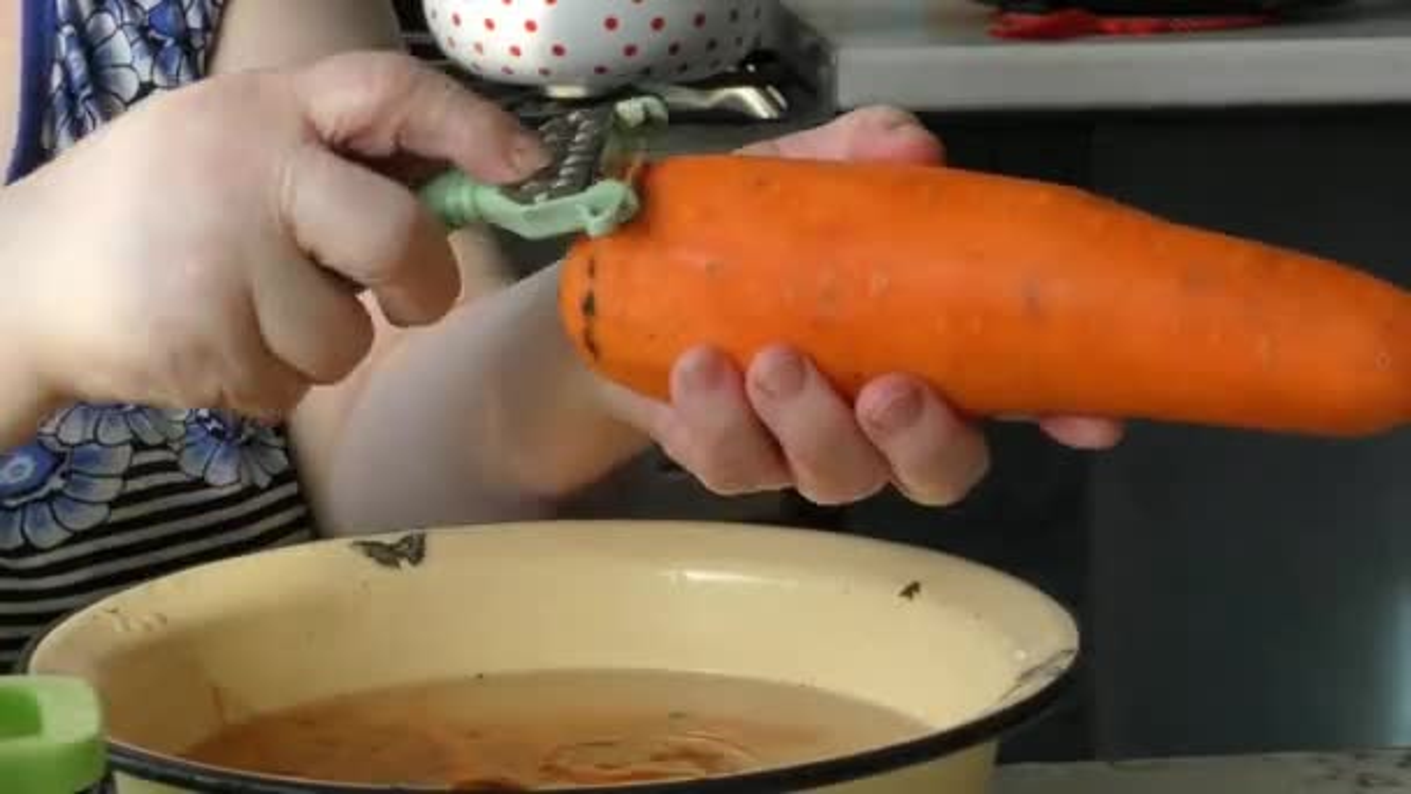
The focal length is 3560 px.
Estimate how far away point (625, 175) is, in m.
0.85
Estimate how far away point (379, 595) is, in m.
0.90
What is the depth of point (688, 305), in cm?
85.2
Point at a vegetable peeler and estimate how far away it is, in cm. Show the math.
Pixel: (567, 177)
Edges: (446, 224), (664, 124)
Span in the image = √((664 - 446)² + (224 - 124)²) = 240 px
True span ≈ 5.6 cm
Distance from the camera = focal length × true span / span in the image = 3560 × 5.6 / 240 = 83.1 cm
